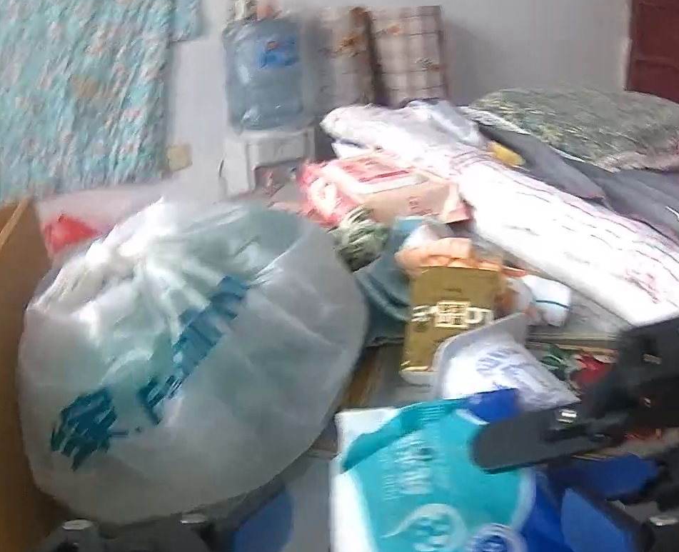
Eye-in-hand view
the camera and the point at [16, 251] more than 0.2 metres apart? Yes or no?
yes
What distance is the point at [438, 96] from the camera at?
about 1.983 metres
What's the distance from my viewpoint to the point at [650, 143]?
about 0.712 metres
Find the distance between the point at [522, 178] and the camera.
about 0.500 metres
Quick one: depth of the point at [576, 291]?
about 0.406 metres
